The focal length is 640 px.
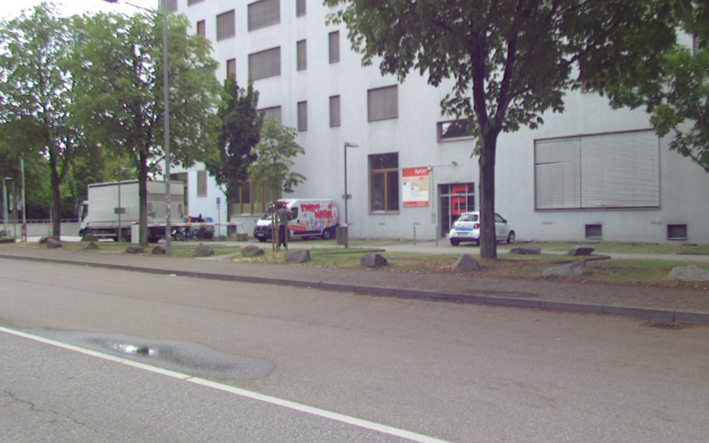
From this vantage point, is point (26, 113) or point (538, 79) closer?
point (538, 79)

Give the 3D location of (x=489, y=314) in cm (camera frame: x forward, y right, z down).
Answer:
(975, 206, 137)

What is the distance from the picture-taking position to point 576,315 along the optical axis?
369 inches

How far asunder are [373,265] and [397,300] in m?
4.56

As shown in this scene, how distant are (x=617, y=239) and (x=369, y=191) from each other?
14803 millimetres

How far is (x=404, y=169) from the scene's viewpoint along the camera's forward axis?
119 feet

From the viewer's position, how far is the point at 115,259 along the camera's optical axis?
22408mm

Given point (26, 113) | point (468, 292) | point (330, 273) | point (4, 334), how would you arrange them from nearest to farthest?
1. point (4, 334)
2. point (468, 292)
3. point (330, 273)
4. point (26, 113)

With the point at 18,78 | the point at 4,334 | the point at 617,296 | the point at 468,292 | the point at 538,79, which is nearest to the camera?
the point at 4,334

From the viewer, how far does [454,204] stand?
34.6 metres

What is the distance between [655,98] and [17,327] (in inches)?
914

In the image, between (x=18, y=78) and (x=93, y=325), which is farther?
(x=18, y=78)

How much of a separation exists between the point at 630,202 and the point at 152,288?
21.8 m

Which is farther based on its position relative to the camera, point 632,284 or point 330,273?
point 330,273

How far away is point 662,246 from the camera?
86.5 feet

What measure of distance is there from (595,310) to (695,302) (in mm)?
1409

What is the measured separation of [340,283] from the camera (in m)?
13.5

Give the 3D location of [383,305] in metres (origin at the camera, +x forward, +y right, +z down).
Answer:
(10.96, 0.51, 1.39)

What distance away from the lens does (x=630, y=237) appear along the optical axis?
28207 mm

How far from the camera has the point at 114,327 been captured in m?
9.28

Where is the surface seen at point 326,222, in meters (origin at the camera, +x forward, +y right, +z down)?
(38.76, -1.69, 0.02)

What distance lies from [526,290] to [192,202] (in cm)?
4150

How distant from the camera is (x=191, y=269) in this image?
1783cm
